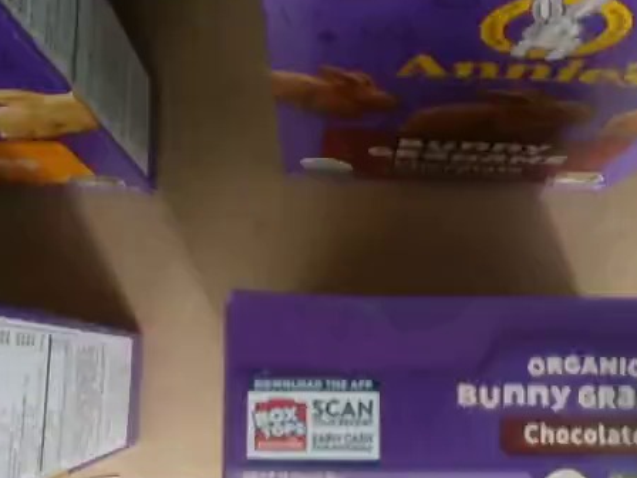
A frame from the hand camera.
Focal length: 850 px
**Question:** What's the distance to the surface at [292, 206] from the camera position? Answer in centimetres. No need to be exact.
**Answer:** 37 cm.

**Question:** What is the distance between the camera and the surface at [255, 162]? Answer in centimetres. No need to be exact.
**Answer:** It's about 38 cm away.

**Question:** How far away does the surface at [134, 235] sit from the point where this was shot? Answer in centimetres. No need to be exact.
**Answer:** Somewhere near 37 cm.

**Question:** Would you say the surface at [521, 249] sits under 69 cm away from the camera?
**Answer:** Yep

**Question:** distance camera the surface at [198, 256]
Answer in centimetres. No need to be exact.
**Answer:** Maybe 37 cm.

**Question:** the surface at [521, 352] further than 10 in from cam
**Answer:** Nope

